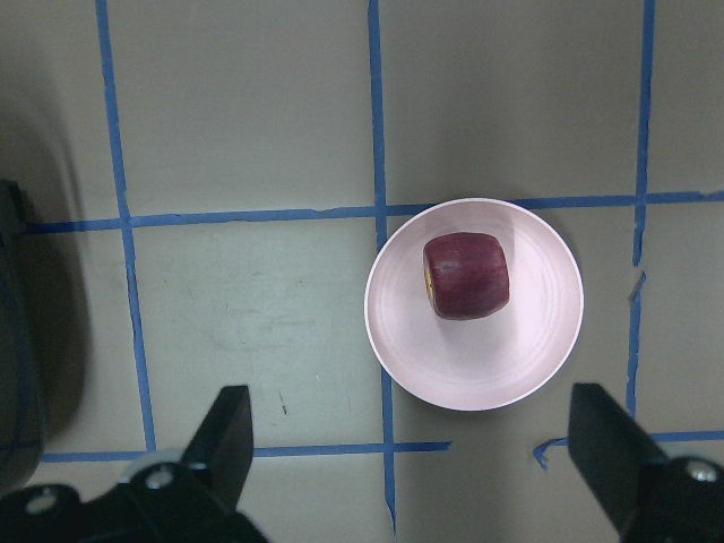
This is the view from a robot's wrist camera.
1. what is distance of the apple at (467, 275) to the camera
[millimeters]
404 millimeters from the camera.
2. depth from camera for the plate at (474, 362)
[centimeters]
About 49.9 centimeters.
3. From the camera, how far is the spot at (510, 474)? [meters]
The depth is 0.531 meters.
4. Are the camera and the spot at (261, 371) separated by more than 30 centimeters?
yes
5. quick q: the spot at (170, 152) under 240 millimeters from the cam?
no
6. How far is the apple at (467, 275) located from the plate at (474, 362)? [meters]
0.129 meters
